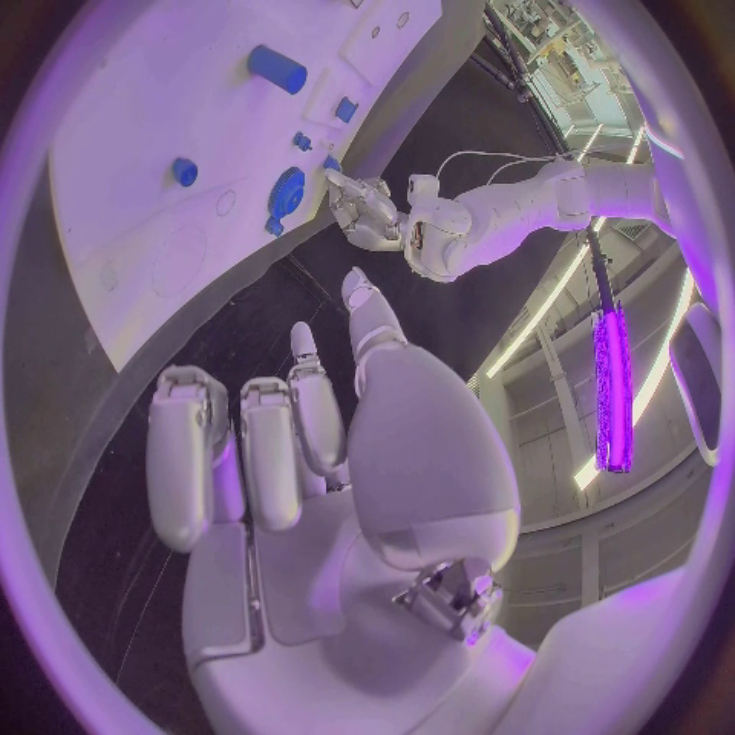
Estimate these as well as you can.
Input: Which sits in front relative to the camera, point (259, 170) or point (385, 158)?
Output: Point (259, 170).
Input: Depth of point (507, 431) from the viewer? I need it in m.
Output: Roughly 2.050 m.
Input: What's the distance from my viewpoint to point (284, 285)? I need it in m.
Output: Roughly 0.782 m.
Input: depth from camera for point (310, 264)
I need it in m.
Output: Roughly 0.842 m.
